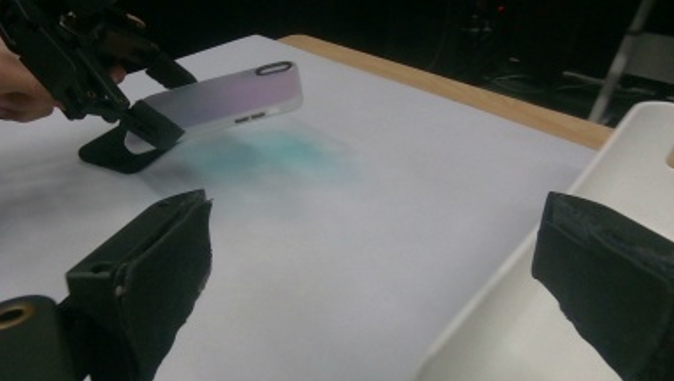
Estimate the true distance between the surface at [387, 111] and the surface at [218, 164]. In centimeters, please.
20.0cm

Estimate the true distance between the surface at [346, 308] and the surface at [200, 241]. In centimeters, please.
17.6cm

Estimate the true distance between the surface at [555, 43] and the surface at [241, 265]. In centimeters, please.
173.3cm

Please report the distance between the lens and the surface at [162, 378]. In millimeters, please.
214mm

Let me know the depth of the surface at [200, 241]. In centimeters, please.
8.7cm

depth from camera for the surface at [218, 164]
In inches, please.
14.6in

